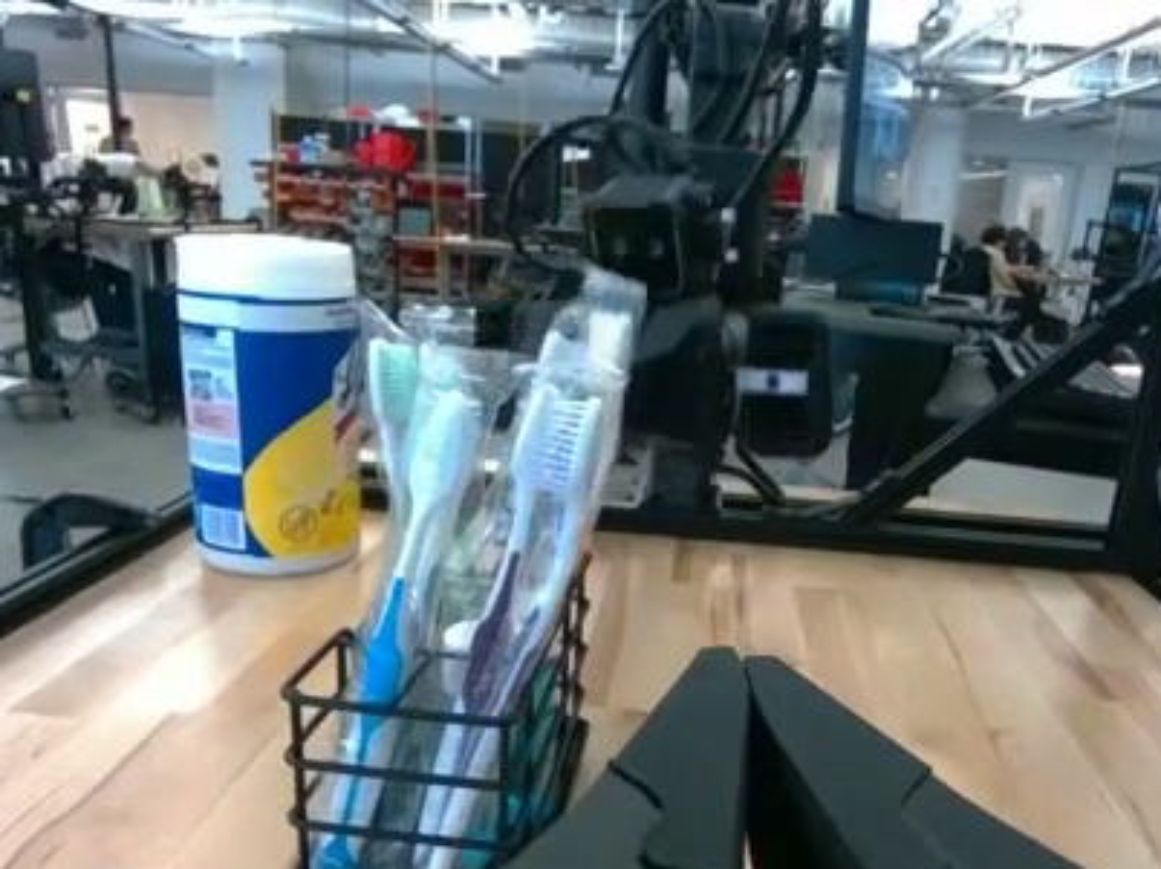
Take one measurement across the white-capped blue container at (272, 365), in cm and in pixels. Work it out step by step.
Physical size ≈ 23.5 cm
Edge pixels: (264, 234), (283, 574)
Size in pixels = √((283 - 264)² + (574 - 234)²) = 341 px
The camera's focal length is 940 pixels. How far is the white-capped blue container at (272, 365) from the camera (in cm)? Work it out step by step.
Depth = focal length · physical size / size in pixels = 940 · 23.5 / 341 = 64.8 cm
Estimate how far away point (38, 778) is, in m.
0.435
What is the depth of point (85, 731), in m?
0.473
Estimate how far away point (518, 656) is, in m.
0.316
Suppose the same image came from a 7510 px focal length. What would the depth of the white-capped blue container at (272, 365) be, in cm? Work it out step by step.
Depth = focal length · physical size / size in pixels = 7510 · 23.5 / 341 = 517.6 cm
